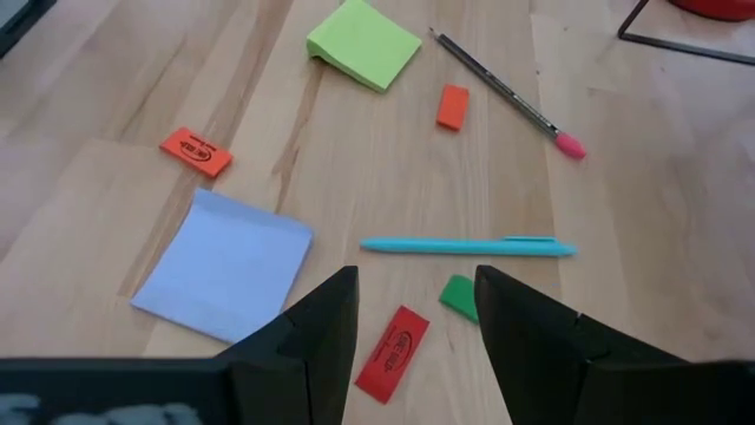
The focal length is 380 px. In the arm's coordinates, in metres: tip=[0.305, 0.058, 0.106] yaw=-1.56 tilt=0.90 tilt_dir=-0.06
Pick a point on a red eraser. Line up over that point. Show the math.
Red eraser: pixel (389, 360)
Going straight down, the gripper lands at: (376, 357)
Offset right in the image: about 0.008 m
Offset up in the image: about -0.001 m
Image right, in the arm's axes = (cos(yaw), sin(yaw)) = (cos(-1.56), sin(-1.56)) = (0.011, -1.000)
Image up, in the arm's axes = (-sin(yaw), cos(yaw)) = (1.000, 0.011)
Move = offset right * image right + offset up * image up = 0.008 * (0.011, -1.000) + (-0.001) * (1.000, 0.011) = (-0.001, -0.008) m
New position = tip + move = (0.305, 0.058) + (-0.001, -0.008) = (0.304, 0.050) m
Distance to move = sqrt((-0.001)^2 + (-0.008)^2) = 0.008 m
Lined up before moving (within 0.02 m)? 0.008 < 0.02, so yes
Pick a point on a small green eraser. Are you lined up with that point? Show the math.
Small green eraser: pixel (457, 296)
Going straight down, the gripper lands at: (376, 357)
Offset right in the image: about 0.049 m
Offset up in the image: about 0.036 m
Image right, in the arm's axes = (cos(yaw), sin(yaw)) = (cos(-1.56), sin(-1.56)) = (0.011, -1.000)
Image up, in the arm's axes = (-sin(yaw), cos(yaw)) = (1.000, 0.011)
Move = offset right * image right + offset up * image up = 0.049 * (0.011, -1.000) + 0.036 * (1.000, 0.011) = (0.037, -0.049) m
New position = tip + move = (0.305, 0.058) + (0.037, -0.049) = (0.342, 0.009) m
Distance to move = sqrt(0.037^2 + (-0.049)^2) = 0.061 m
Lined up (within 0.02 m)? 0.061 >= 0.02, so no
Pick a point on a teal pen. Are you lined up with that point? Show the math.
Teal pen: pixel (514, 246)
Going straight down, the gripper lands at: (376, 357)
Offset right in the image: about 0.091 m
Offset up in the image: about 0.072 m
Image right, in the arm's axes = (cos(yaw), sin(yaw)) = (cos(-1.56), sin(-1.56)) = (0.011, -1.000)
Image up, in the arm's axes = (-sin(yaw), cos(yaw)) = (1.000, 0.011)
Move = offset right * image right + offset up * image up = 0.091 * (0.011, -1.000) + 0.072 * (1.000, 0.011) = (0.073, -0.090) m
New position = tip + move = (0.305, 0.058) + (0.073, -0.090) = (0.378, -0.032) m
Distance to move = sqrt(0.073^2 + (-0.090)^2) = 0.116 m
Lined up (within 0.02 m)? 0.116 >= 0.02, so no
